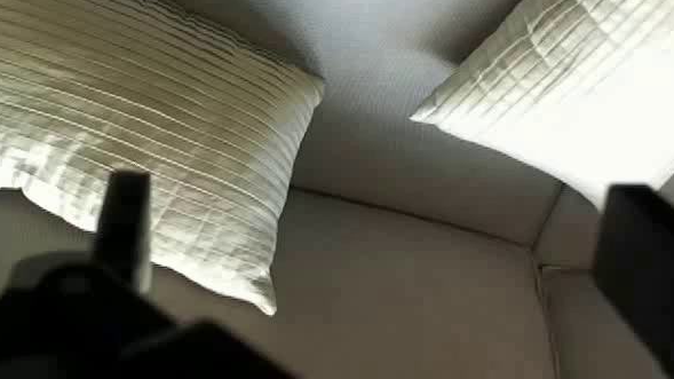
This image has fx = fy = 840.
Question: distance camera the surface at (505, 291)
[meters] Leave out the unit.
Answer: 1.045

Question: At what distance from the camera does the surface at (461, 332) appear in meters? Leave out the unit.
Answer: 0.975

Question: Find the distance between the surface at (362, 128) and the camera. [meters] Leave out the unit.
Answer: 0.984

Question: the surface at (537, 219) vs the surface at (264, 94), which is further away
Answer: surface at (537, 219)

